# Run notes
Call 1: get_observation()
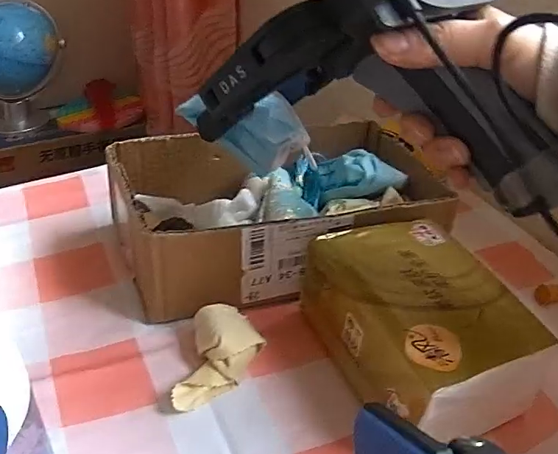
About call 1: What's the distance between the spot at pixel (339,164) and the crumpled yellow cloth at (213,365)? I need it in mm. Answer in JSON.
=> {"result_mm": 200}
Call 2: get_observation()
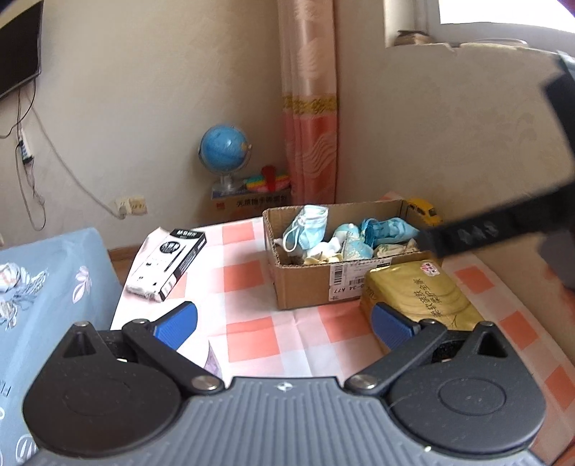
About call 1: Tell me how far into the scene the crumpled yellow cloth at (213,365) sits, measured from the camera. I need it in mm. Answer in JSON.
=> {"result_mm": 300}
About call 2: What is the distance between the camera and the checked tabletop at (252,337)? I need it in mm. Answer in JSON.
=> {"result_mm": 288}
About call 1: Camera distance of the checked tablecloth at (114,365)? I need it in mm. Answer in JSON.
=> {"result_mm": 309}
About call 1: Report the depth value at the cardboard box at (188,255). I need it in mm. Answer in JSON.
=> {"result_mm": 316}
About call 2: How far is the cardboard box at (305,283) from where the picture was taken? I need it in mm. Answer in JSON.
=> {"result_mm": 294}
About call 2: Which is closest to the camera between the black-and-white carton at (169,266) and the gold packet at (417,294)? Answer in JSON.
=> {"result": "gold packet"}
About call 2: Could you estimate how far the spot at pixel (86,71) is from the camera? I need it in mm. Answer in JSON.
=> {"result_mm": 785}
